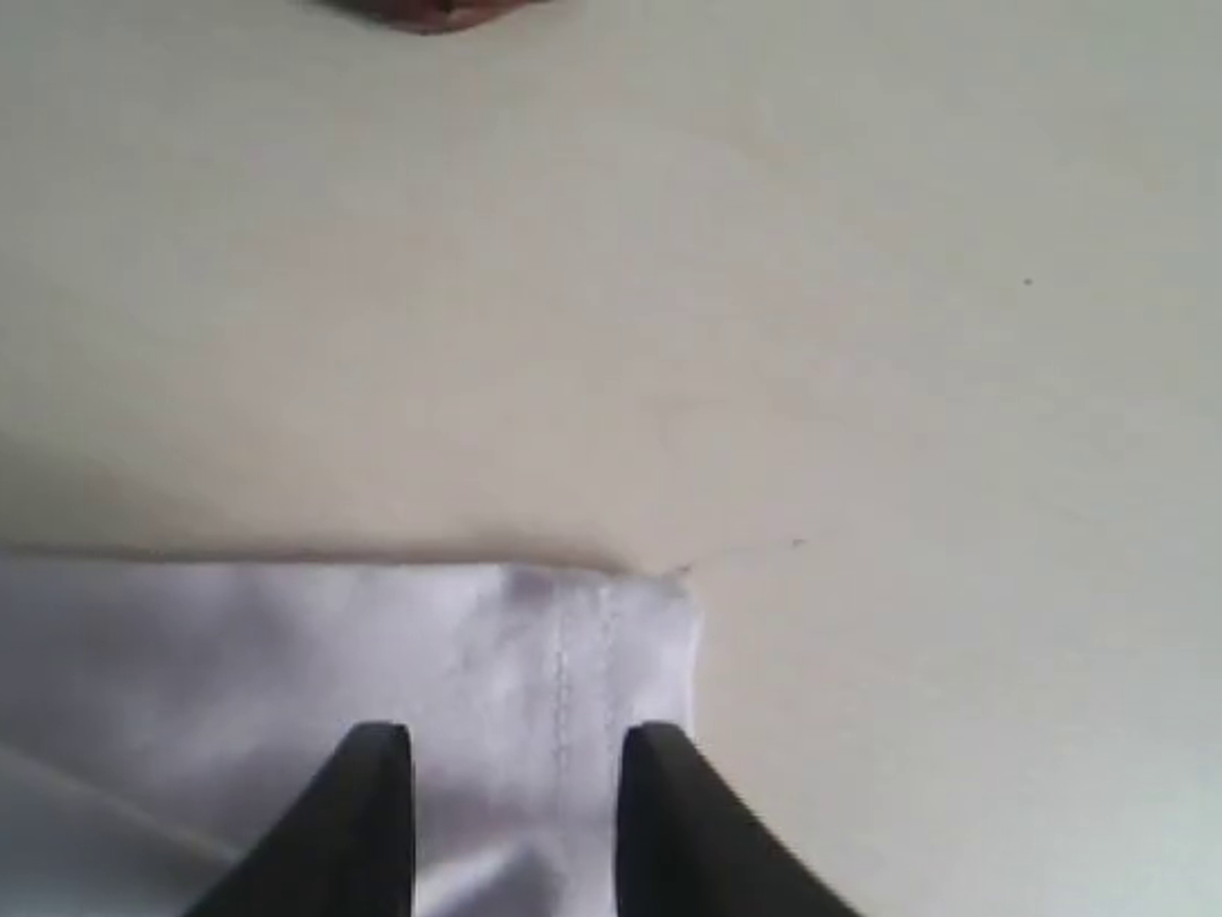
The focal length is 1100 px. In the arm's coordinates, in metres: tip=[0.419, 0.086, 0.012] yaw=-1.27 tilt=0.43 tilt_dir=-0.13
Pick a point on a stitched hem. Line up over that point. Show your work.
Stitched hem: at (571, 652)
Spot straight below the gripper: (459, 739)
Offset right in the picture ≈ 0.016 m
Offset up in the picture ≈ 0.011 m
Picture right, in the arm's axes = (cos(yaw), sin(yaw)) = (cos(-1.27), sin(-1.27)) = (0.296, -0.955)
Picture up, in the arm's axes = (-sin(yaw), cos(yaw)) = (0.955, 0.296)
Move = offset right × picture right + offset up × picture up = 0.016 × (0.296, -0.955) + 0.011 × (0.955, 0.296) = (0.015, -0.012) m
Target = tip + move = (0.419, 0.086) + (0.015, -0.012) = (0.434, 0.074) m
Distance to move = √(0.015² + (-0.012)²) = 0.019 m
Lined up before moving (within 0.02 m)? 0.019 < 0.02, so yes
